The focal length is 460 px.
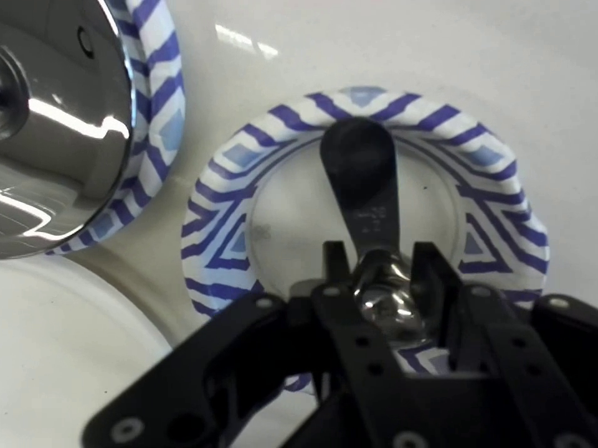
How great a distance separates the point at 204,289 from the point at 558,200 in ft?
0.533

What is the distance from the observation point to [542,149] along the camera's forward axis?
19.7 centimetres

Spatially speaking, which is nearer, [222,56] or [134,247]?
[222,56]

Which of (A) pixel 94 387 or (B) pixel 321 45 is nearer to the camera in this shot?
(B) pixel 321 45

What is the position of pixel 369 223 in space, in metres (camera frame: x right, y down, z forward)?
(0.028, 0.000, 0.179)

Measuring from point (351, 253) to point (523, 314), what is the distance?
0.104m

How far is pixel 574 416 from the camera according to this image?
7.5 cm

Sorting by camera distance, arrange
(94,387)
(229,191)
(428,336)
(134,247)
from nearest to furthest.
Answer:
(428,336)
(229,191)
(134,247)
(94,387)

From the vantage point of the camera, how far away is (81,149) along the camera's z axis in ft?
0.539

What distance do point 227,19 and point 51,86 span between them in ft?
0.235

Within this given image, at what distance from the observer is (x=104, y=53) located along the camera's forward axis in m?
0.151

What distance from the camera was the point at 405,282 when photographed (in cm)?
17.1

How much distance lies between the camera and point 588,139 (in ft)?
0.636

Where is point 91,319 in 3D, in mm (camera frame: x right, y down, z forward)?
(-116, 53, 254)

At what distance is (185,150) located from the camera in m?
0.210

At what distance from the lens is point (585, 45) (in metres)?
0.179

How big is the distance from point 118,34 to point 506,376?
0.482 feet
